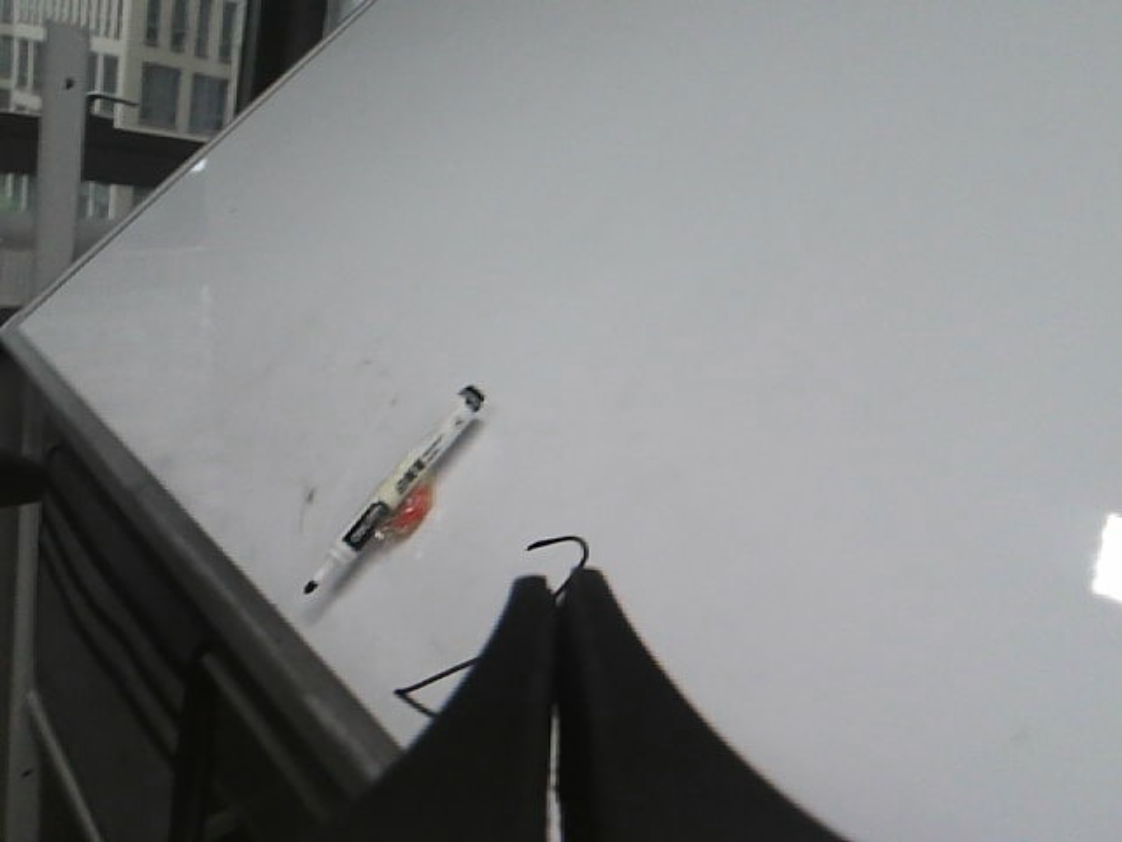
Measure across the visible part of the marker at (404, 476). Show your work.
Actual size ~ 13.7 cm
Edges: (305, 593), (479, 391)
Apparent size = sqrt((479 - 305)**2 + (593 - 391)**2) = 267 px
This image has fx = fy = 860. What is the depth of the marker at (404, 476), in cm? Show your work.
Depth = focal length * actual size / apparent size = 860 * 13.7 / 267 = 44.1 cm
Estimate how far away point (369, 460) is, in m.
0.509
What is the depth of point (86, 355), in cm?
74.4
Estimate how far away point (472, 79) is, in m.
0.732
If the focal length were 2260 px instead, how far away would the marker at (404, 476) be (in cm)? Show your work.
Depth = focal length * actual size / apparent size = 2260 * 13.7 / 267 = 116.0 cm
